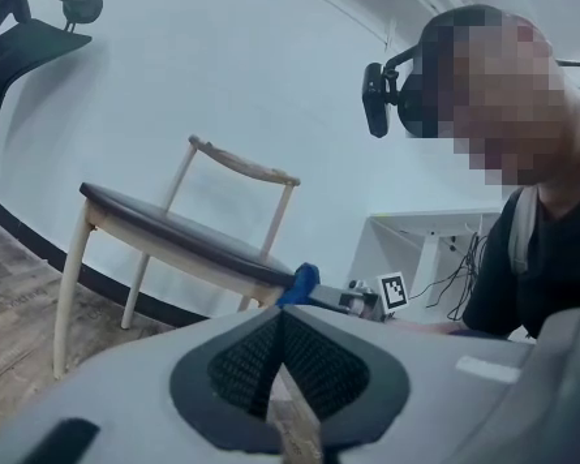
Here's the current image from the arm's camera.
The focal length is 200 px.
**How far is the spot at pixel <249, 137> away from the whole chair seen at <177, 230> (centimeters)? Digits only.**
65.1

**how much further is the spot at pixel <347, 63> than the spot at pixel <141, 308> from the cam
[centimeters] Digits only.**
32.9

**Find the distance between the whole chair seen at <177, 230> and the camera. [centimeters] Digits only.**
24.7

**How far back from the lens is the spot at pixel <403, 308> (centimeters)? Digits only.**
32.0

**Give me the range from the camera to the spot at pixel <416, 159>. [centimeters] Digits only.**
116.0

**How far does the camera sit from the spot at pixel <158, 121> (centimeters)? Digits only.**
61.8

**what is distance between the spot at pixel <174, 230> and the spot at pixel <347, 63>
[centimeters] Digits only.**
135.9

